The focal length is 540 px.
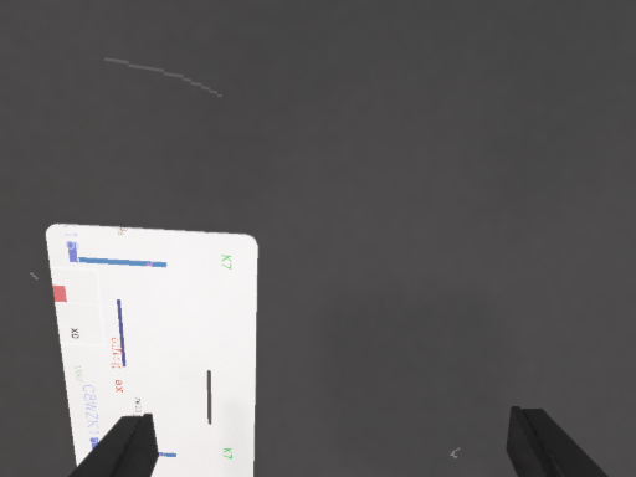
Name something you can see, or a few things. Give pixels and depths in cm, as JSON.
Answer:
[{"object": "card", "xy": [160, 340], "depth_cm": 15.0}]

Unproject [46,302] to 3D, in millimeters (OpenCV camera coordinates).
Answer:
(-73, 17, 147)

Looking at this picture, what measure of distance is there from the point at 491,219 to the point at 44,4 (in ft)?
0.378

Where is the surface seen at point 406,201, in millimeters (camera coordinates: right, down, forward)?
(22, -9, 135)

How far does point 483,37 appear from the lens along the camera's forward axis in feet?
0.398

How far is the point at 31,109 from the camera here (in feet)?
0.422

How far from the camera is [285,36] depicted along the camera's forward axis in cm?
12.2

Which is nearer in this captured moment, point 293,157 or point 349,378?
point 293,157

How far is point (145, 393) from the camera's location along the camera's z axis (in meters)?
0.156

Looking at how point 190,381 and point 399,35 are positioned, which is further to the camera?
point 190,381

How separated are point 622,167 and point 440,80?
5.0cm

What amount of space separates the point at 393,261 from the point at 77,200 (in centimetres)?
8.1

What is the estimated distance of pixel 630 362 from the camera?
15.1 centimetres

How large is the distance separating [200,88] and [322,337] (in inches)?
2.83

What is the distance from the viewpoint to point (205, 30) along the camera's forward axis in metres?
0.122

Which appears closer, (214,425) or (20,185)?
(20,185)

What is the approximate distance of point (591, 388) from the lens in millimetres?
154

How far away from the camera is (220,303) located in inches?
5.73
